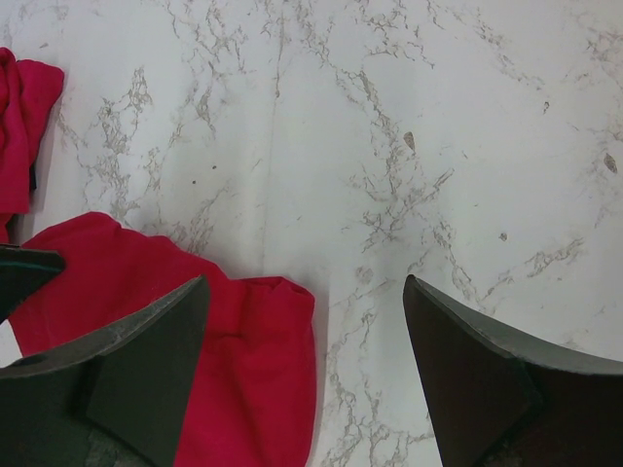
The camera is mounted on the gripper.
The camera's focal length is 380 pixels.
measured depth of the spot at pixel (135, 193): 35.0cm.
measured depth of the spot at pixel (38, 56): 43.0cm.
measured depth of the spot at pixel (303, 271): 28.8cm.
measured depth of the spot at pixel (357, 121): 29.9cm.
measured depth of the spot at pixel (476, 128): 27.1cm.
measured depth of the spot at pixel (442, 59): 28.8cm.
